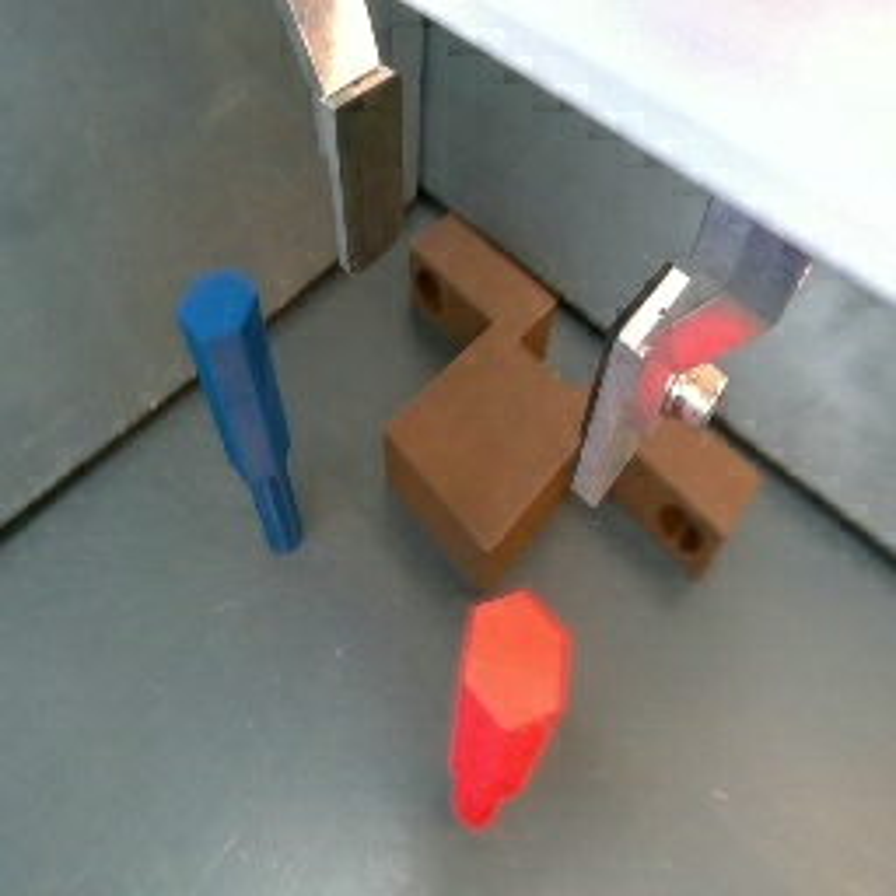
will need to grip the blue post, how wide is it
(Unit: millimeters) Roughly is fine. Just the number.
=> 20
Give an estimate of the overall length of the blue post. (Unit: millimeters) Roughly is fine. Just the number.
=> 96
